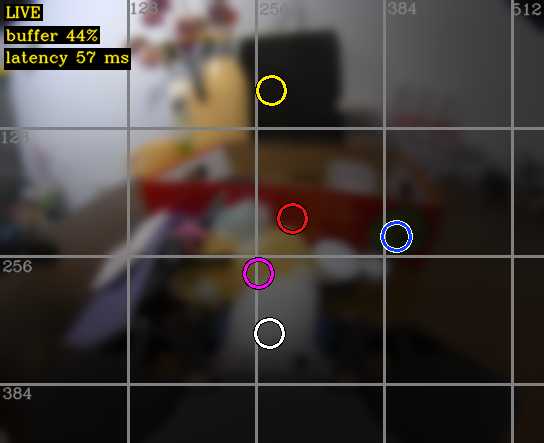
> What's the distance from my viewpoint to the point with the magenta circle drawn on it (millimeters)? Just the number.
132
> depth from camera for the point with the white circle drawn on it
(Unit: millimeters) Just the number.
102
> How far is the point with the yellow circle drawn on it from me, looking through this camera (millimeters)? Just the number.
527
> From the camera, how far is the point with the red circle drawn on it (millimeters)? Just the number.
235
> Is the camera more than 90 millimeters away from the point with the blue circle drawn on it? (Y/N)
Y
